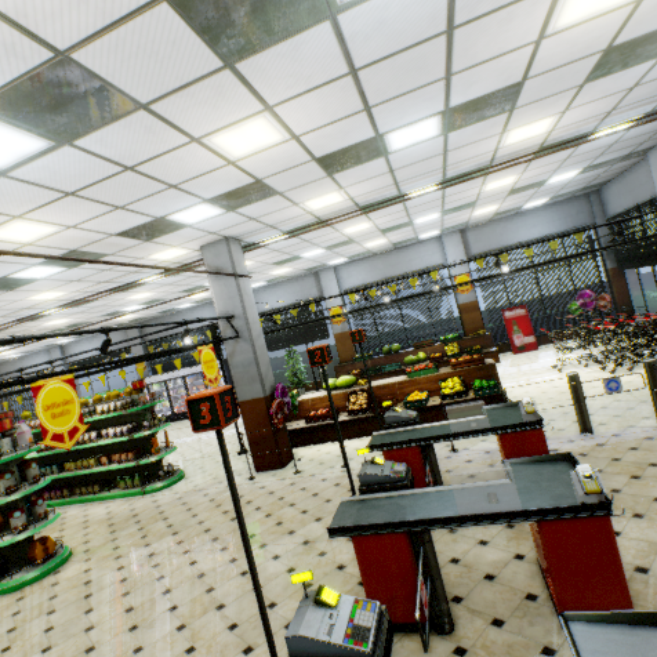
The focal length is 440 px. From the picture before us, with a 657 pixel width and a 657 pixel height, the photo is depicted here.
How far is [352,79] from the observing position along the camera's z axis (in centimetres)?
436

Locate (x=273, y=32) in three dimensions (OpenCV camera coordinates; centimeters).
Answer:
(-43, -227, 335)

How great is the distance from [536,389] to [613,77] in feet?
22.5

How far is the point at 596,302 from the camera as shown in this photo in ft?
51.9

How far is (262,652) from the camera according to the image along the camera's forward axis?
3.97 metres

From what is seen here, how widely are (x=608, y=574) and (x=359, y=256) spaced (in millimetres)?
14926

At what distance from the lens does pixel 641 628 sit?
7.48 feet

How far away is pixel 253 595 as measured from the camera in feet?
16.0

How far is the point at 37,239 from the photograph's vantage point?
20.6ft

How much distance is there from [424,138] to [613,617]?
19.5 ft

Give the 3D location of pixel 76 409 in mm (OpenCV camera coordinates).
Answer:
(-2877, 919, 4798)

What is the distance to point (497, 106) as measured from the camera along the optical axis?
6114 millimetres

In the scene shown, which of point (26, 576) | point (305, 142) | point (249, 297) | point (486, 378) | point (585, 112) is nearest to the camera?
point (305, 142)

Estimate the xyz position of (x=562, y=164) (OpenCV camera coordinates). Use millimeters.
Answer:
(5388, -3813, 10785)

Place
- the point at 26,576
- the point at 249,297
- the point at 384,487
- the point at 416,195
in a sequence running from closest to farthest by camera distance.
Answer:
the point at 384,487, the point at 26,576, the point at 416,195, the point at 249,297

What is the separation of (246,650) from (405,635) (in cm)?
146

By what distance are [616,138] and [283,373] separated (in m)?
14.3

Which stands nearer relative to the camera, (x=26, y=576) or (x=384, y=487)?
(x=384, y=487)

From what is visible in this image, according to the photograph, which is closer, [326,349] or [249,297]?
[326,349]

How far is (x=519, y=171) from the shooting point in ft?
33.8

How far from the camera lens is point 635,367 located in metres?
11.0

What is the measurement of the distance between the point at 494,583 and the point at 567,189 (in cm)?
1371

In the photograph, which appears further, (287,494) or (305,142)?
(287,494)
